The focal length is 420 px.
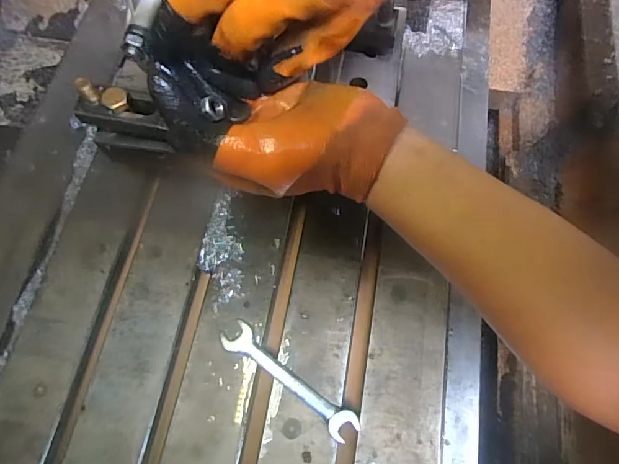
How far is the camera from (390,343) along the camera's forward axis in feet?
1.548

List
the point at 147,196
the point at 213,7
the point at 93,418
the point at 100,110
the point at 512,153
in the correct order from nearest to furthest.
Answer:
the point at 213,7, the point at 100,110, the point at 93,418, the point at 147,196, the point at 512,153

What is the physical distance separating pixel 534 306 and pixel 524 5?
134.4 centimetres

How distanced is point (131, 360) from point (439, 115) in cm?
50.9

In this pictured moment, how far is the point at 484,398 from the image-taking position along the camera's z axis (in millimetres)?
970

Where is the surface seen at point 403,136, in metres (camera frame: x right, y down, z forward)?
(0.061, -0.062, 0.270)

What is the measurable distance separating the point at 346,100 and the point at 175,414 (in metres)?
0.378

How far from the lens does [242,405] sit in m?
0.459

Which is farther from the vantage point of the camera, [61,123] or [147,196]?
[61,123]

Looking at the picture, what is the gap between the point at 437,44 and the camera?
0.641 metres

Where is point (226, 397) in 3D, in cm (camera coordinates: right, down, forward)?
(-8.9, 18.2, 46.5)

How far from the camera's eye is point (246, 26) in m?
0.244

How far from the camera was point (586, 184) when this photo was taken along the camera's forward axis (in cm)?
95.4

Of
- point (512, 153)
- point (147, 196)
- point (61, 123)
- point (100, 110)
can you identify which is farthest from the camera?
point (512, 153)

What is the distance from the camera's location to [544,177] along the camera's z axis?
3.545 feet

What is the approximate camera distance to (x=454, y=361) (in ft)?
1.742

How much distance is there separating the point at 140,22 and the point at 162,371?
0.350m

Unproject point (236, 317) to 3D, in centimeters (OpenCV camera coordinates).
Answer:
(-8.4, 10.0, 49.7)

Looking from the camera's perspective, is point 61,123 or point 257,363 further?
point 61,123

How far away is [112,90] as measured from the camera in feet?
1.385

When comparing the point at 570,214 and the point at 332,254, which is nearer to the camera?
the point at 332,254

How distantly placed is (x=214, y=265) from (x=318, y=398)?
0.200 m

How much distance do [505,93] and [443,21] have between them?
27.94 inches
